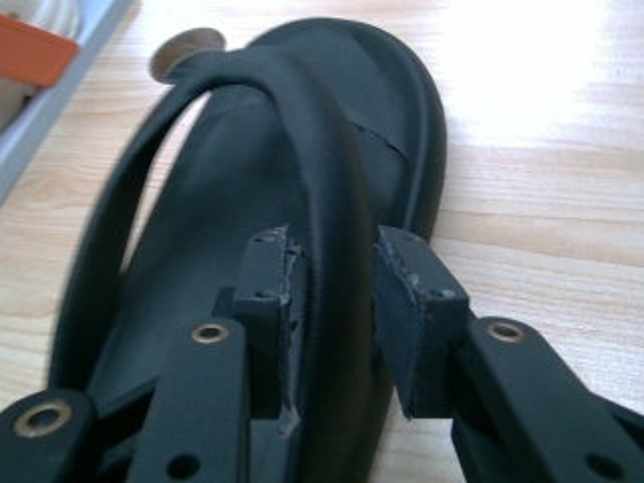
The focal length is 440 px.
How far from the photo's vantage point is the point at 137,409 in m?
0.06

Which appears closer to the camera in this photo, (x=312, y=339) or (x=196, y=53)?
(x=312, y=339)

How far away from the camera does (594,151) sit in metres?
0.18

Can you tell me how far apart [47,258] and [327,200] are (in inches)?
6.97

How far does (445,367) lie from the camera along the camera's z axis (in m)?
0.07

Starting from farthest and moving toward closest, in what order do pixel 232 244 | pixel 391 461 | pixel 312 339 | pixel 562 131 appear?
pixel 562 131 → pixel 232 244 → pixel 391 461 → pixel 312 339

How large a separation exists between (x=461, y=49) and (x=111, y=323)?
0.21m

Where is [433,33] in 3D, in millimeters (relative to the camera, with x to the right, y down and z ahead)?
(57, -108, 229)

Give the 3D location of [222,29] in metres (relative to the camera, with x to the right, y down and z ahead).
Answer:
(-0.062, -0.132, 0.267)

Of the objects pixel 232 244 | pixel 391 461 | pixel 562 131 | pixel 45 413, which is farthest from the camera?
pixel 562 131

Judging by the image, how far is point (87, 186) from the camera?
0.731ft

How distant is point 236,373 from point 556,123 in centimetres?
18.1

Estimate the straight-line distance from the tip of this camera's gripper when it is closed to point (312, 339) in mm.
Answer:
32

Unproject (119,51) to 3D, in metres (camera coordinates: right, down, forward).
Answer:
(-0.133, -0.125, 0.278)

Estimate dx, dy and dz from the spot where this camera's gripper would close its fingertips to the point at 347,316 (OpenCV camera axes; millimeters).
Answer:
(3, 9, -25)

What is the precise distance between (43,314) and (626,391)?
223 mm

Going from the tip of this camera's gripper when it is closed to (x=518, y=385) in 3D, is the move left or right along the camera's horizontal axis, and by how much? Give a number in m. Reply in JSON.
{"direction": "right", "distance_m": 0.024}

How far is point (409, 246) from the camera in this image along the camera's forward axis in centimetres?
9.1

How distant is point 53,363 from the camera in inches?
6.46

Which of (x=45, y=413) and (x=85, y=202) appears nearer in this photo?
(x=45, y=413)

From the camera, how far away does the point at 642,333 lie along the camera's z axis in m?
0.14

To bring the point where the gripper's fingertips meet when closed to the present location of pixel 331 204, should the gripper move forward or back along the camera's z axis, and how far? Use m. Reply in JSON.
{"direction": "back", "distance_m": 0.023}

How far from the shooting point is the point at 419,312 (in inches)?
2.86

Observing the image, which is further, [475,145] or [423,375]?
[475,145]

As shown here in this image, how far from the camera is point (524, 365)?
6.4 centimetres

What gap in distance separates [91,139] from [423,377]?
236 millimetres

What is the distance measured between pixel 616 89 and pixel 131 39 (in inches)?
10.85
